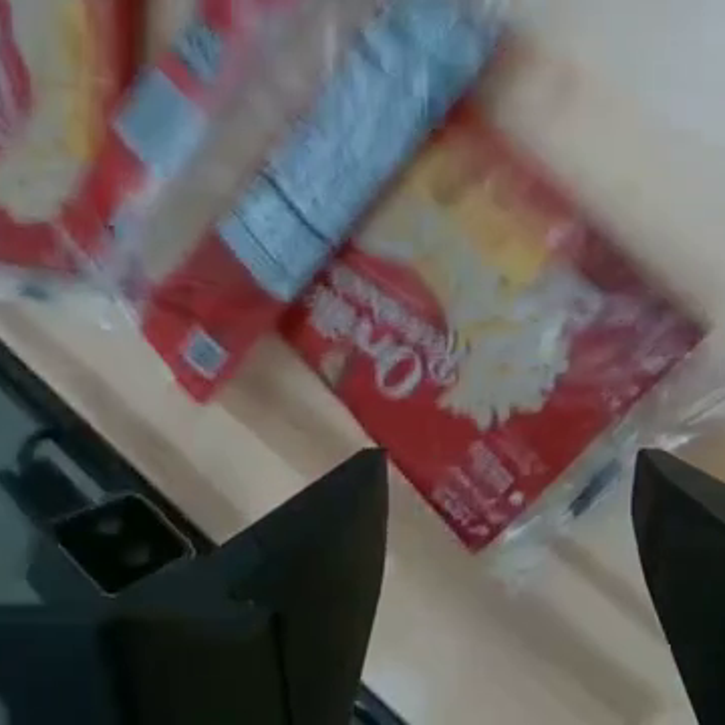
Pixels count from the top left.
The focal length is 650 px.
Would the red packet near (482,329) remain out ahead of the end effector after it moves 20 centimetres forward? No.
